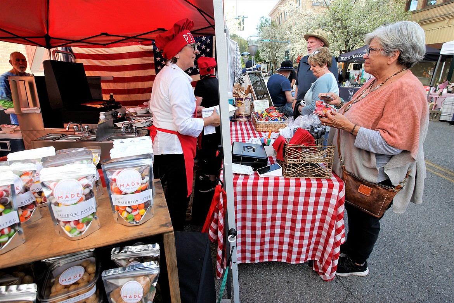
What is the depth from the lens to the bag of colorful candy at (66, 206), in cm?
79.8
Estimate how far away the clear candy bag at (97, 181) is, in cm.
111.5
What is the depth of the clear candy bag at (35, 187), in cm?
99.6
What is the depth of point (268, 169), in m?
1.830
